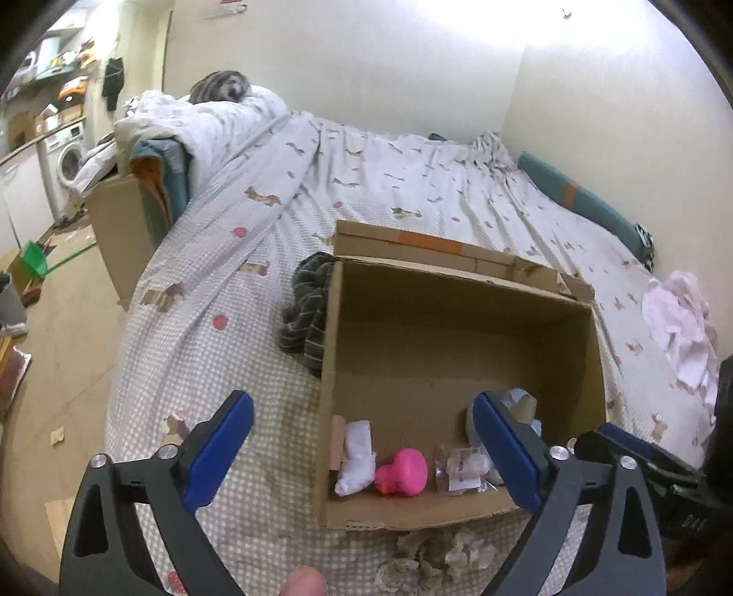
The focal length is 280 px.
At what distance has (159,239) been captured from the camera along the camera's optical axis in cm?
40.1

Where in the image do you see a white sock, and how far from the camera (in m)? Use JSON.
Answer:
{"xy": [356, 452], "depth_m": 0.226}

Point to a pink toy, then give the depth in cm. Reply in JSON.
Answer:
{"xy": [403, 472], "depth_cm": 20.7}

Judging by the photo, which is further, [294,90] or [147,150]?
[294,90]

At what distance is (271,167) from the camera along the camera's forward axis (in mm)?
566

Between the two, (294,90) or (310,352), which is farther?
(294,90)

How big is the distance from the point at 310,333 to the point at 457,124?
1.72 m

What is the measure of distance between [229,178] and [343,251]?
0.32m

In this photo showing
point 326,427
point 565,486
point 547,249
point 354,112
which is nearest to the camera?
point 565,486

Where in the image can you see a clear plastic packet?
(462, 468)

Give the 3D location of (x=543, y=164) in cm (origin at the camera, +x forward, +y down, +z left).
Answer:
(112.4, -78.1, -95.4)

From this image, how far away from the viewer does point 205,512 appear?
0.17m

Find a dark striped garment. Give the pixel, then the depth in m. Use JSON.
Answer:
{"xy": [307, 307], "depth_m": 0.301}

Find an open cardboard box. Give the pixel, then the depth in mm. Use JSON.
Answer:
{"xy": [462, 280], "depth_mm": 214}

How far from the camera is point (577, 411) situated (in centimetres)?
23.8

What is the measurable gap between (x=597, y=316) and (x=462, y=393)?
18.67 inches

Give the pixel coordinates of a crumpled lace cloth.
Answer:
(435, 557)

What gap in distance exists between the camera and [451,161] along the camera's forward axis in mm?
1181

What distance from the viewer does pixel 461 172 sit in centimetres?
110.2

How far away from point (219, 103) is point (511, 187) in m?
1.18

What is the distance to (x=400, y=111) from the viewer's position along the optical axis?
51.60 inches

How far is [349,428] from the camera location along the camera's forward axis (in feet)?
0.79

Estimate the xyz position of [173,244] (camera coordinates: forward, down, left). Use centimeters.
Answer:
(37.4, -10.9, 30.8)
